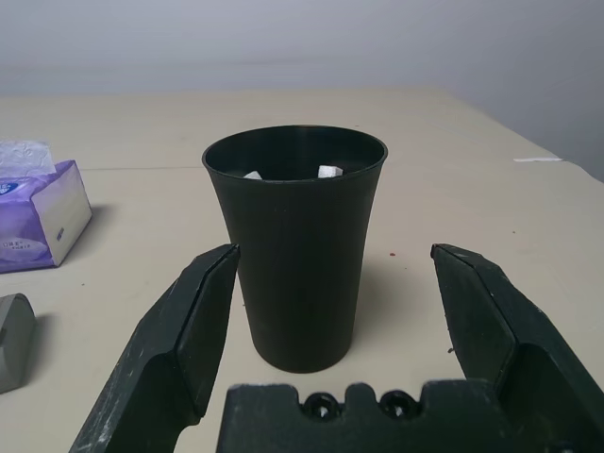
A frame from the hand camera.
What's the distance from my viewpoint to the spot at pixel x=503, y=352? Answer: 8.2 cm
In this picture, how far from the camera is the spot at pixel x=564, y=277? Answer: 28.4 cm
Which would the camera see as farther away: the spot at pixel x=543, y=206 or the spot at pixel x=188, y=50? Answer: the spot at pixel x=188, y=50
